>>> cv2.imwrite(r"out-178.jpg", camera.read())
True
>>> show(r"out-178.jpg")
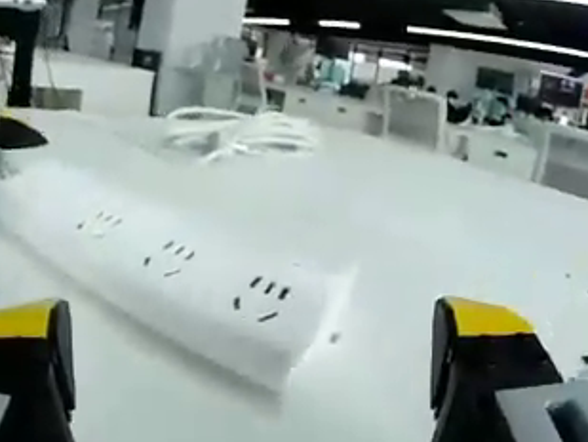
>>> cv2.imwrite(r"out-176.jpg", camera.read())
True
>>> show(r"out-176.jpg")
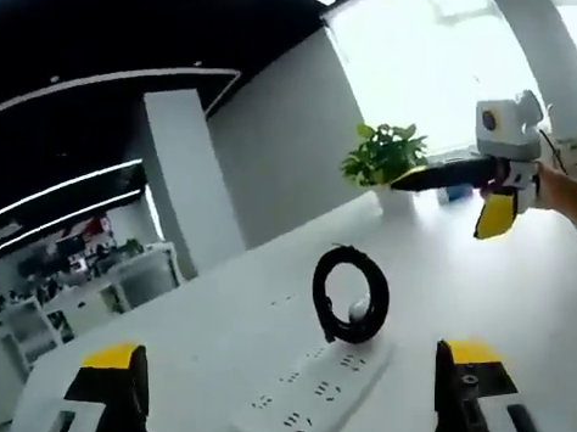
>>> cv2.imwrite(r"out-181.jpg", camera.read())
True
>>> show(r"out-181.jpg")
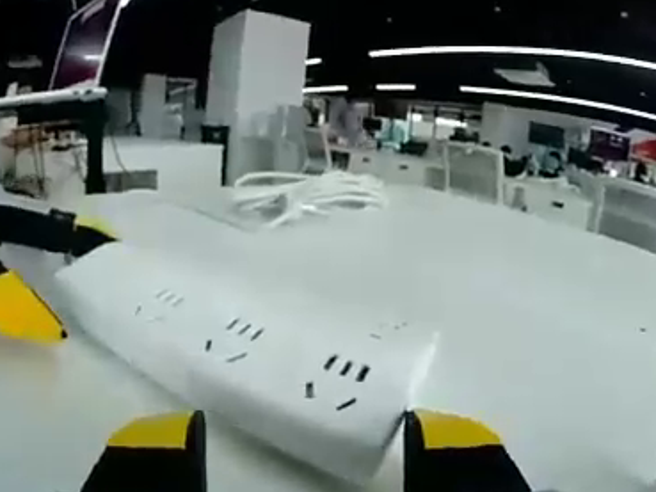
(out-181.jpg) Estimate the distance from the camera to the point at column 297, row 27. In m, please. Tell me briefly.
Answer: Depth: 4.21 m.
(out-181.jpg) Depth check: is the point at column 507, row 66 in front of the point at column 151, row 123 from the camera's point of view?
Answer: yes
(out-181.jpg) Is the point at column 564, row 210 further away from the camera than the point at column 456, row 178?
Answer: no
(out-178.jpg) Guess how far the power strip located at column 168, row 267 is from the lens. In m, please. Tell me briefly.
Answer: Maybe 0.18 m.
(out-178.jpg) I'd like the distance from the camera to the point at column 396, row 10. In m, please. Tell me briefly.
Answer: Around 4.35 m.
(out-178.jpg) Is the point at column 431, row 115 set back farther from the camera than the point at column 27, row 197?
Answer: yes
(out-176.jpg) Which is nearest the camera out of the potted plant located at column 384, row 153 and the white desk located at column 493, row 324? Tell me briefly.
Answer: It looks like the white desk is nearer.
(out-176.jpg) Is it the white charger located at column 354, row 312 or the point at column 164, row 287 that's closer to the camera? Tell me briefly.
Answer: Should be the white charger located at column 354, row 312.
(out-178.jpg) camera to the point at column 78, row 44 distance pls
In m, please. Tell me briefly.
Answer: It's 4.56 m away.
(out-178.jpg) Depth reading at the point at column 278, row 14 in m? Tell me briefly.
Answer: I'd say 4.73 m.
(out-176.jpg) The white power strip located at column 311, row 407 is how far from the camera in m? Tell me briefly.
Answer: 0.19 m, roughly.
